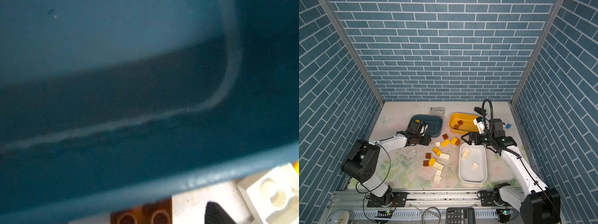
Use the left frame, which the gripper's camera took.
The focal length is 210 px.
How far forward, along the gripper's axis, is the white brick at column 275, row 206 from the tips of the jaws, in centimeters? A rough figure will do. 2 centimetres.
how much do i slide the jaws over and up or down so they're lined up on the small brown brick at column 140, row 219
(Unit: centimeters) A rough figure will do. Right: 0 centimetres / down: 1 centimetre.
How should I move, left or right, to get my gripper in line with the white brick at column 275, row 206? Right.
